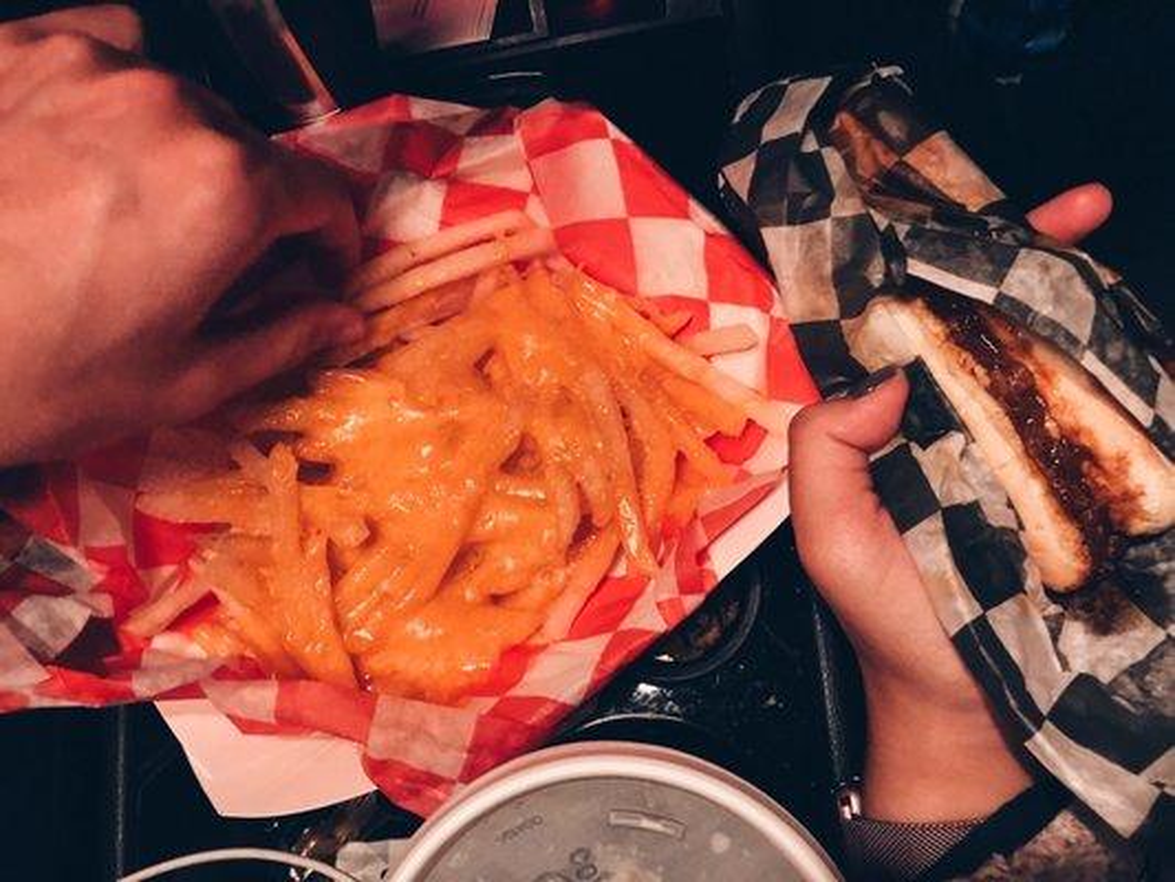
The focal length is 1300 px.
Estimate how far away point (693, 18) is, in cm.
46.9
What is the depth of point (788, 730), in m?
0.415
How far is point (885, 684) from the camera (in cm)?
40.9
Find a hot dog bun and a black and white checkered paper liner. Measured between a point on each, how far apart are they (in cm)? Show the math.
Hot dog bun: at (1032, 428), depth ≈ 38.5 cm
Black and white checkered paper liner: at (933, 479), depth ≈ 38.4 cm
Difference across the image ≈ 3.3 cm
Depth difference = 38.5 - 38.4 = 0.1 cm
Straight-line distance = √(difference across the image² + depth difference²) = √(3.3² + 0.1²) = 3.3 cm
